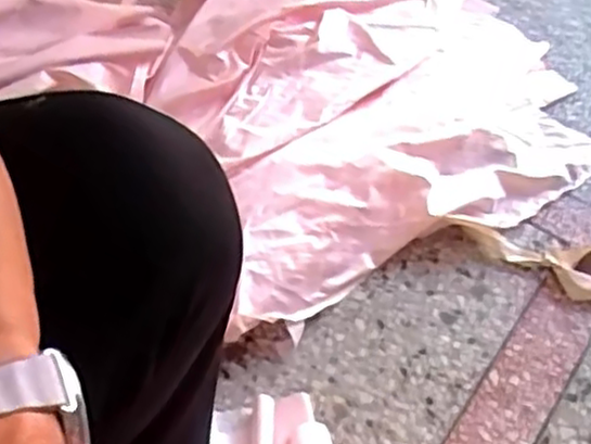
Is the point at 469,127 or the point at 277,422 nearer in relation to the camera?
the point at 277,422

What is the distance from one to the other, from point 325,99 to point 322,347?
10.97 inches

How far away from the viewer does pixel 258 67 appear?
88.3 centimetres

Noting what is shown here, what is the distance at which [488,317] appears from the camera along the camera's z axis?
77.4 cm

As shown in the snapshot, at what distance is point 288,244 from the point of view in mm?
756

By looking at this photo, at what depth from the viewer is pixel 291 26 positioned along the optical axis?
903 millimetres

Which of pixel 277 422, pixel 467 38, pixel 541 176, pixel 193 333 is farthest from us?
pixel 467 38

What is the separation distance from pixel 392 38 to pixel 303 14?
113 millimetres

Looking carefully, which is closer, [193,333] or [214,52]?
[193,333]

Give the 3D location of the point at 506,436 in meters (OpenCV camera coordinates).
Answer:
(0.192, 0.194, 0.702)

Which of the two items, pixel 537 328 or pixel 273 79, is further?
pixel 273 79

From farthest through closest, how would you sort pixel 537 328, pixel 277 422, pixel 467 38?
pixel 467 38
pixel 537 328
pixel 277 422

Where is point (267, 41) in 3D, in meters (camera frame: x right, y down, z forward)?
(-0.032, -0.209, 0.895)

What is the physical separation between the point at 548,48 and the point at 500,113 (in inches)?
6.17

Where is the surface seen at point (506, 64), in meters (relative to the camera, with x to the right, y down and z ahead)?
(0.264, -0.196, 0.947)

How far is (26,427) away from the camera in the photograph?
243 millimetres

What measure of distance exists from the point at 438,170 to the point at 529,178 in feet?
0.37

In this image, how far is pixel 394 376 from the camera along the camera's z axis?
28.97 inches

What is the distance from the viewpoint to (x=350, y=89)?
875 mm

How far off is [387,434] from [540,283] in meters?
0.23

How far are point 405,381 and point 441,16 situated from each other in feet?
1.59

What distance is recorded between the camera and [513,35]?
1.00 meters

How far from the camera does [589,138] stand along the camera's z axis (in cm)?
91.1
